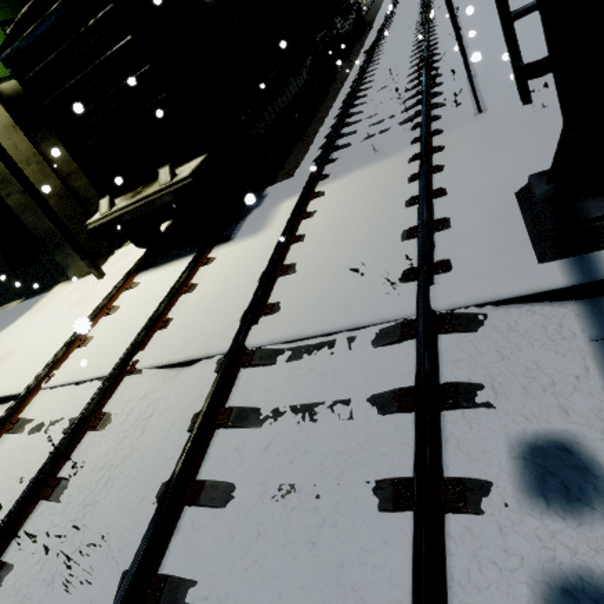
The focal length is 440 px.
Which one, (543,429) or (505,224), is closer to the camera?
(543,429)

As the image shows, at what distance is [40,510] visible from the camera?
180 inches

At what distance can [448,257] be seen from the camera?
15.5 feet

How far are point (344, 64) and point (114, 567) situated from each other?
1998 centimetres

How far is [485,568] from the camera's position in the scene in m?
2.60

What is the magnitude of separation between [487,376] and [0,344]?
35.4 ft

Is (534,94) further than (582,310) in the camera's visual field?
Yes

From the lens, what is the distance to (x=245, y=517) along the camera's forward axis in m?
3.49

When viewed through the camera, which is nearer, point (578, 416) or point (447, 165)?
point (578, 416)

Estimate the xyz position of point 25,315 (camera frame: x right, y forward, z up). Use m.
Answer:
(-7.36, 10.98, -0.35)

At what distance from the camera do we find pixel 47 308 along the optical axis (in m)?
10.5

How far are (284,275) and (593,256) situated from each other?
342cm

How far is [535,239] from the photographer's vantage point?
4.25 meters

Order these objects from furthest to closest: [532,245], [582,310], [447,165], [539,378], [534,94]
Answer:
[534,94] > [447,165] > [532,245] > [582,310] > [539,378]

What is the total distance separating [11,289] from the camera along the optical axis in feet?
40.5

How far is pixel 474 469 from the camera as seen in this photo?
3.03 m

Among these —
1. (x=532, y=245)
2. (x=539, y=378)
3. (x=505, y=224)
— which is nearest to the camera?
(x=539, y=378)

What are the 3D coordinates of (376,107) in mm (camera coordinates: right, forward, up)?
(1777, 10887, 4842)

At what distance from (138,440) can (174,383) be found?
807mm

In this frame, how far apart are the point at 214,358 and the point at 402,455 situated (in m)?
2.72

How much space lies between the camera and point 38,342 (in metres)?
8.82

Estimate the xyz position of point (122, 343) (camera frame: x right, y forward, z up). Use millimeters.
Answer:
(-2891, 6812, -641)

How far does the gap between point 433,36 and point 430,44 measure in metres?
1.35
